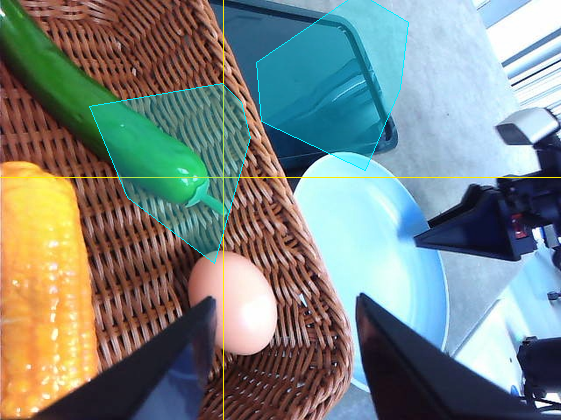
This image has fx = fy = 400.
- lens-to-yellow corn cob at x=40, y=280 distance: 15 cm
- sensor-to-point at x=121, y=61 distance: 26 cm
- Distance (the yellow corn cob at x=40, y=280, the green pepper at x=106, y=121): 9 cm
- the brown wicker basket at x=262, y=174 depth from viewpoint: 24 cm
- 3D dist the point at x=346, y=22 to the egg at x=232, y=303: 40 cm
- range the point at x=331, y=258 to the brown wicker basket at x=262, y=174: 13 cm
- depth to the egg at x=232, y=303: 21 cm
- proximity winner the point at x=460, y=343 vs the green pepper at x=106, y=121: the green pepper at x=106, y=121
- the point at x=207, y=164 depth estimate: 25 cm
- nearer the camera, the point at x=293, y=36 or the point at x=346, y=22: the point at x=293, y=36
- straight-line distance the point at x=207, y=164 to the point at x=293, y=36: 22 cm
